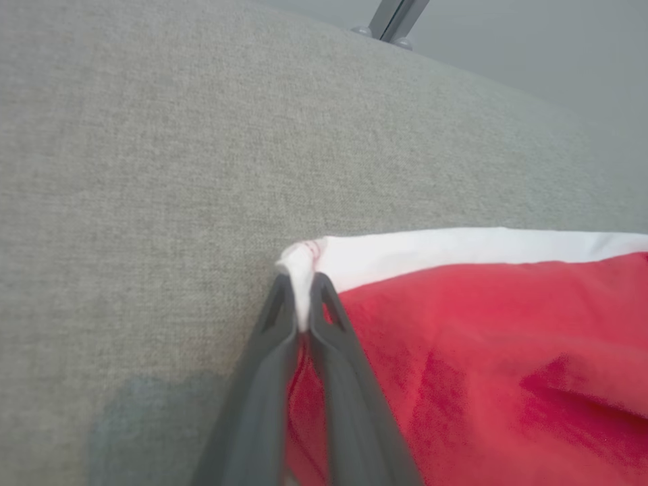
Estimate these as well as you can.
Input: Depth to the surface at (157, 254), please.
Output: Approx. 9.9cm.
Input: Depth to the surface at (85, 410), please.
Output: Approx. 7.6cm.
Input: Depth to the surface at (218, 154), please.
Output: Approx. 12.4cm.
Input: Depth to the surface at (161, 334), please.
Output: Approx. 9.0cm.
Input: Depth to the surface at (587, 165), please.
Output: Approx. 25.4cm.
Input: Depth to the surface at (7, 196), please.
Output: Approx. 8.9cm.
Input: If I'm looking through this camera, how far away is the surface at (71, 158)?
Output: Approx. 10.2cm.
